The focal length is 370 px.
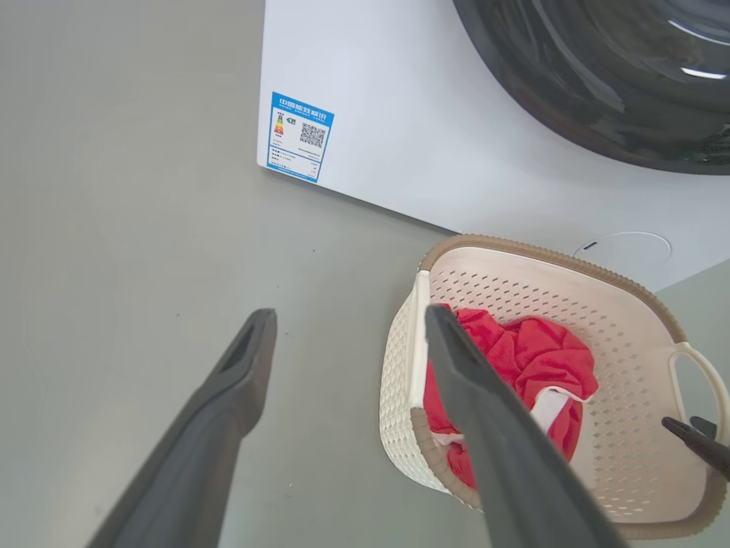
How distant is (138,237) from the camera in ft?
1.373

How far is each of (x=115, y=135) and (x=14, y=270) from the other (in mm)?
205

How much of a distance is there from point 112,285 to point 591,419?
1.875 ft

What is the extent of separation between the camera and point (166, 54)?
0.546m

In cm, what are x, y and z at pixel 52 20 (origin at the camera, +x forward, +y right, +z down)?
(51.8, -45.1, -36.6)

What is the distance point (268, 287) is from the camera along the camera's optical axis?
43.5 centimetres

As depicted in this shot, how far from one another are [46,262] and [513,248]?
48.8 cm

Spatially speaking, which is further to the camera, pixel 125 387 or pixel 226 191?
pixel 226 191

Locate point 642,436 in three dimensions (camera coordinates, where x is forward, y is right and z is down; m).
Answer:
(0.387, 0.297, 0.173)

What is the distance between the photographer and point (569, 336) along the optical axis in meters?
0.426

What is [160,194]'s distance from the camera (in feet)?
1.478

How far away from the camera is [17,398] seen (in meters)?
0.319

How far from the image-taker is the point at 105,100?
19.18 inches

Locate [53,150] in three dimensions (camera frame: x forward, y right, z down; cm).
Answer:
(43.9, -37.8, -15.0)

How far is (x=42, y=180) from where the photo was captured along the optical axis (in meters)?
0.419

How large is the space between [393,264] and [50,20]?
0.605m

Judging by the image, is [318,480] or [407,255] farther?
[407,255]

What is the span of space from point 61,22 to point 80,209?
0.329 m

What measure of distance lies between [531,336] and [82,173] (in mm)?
556

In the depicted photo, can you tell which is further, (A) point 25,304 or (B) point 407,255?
(B) point 407,255

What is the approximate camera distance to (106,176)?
443 millimetres
